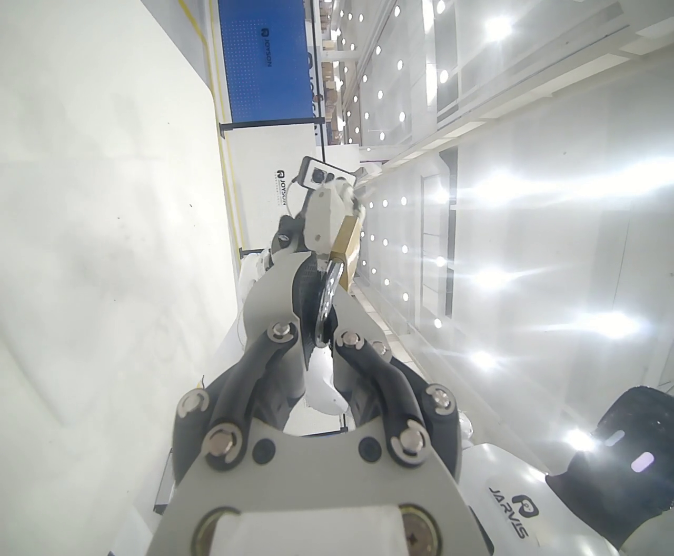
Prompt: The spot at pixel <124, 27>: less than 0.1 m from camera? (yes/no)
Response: No.

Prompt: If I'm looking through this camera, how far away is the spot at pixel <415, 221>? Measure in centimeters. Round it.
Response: Estimated at 587 cm.

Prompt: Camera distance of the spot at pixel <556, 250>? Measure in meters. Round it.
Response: 3.60 m from the camera.

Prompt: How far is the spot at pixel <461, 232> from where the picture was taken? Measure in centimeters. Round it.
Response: It's 501 cm away.

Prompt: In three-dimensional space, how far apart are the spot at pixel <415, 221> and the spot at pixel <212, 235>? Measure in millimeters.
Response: About 5921 mm, straight-line.

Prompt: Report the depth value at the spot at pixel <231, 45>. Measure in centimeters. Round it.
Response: Close to 246 cm.

